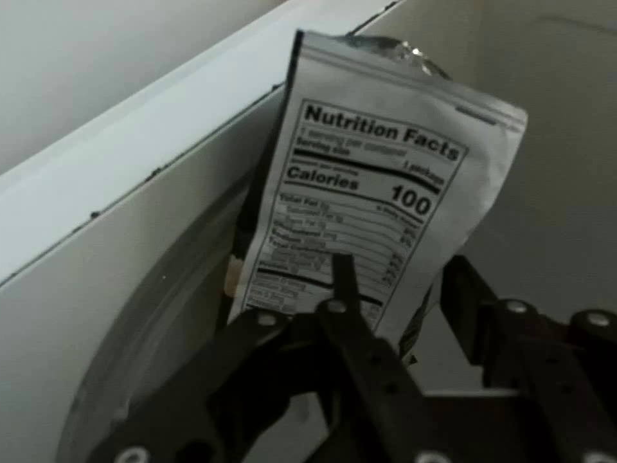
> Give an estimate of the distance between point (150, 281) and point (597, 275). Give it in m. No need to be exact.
roughly 0.29 metres
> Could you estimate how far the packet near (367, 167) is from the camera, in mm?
roughly 148 millimetres
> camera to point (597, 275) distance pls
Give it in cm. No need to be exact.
roughly 31 centimetres
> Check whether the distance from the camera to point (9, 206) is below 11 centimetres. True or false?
false
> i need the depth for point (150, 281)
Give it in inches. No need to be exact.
roughly 7 inches
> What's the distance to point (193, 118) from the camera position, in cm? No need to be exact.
roughly 16 centimetres
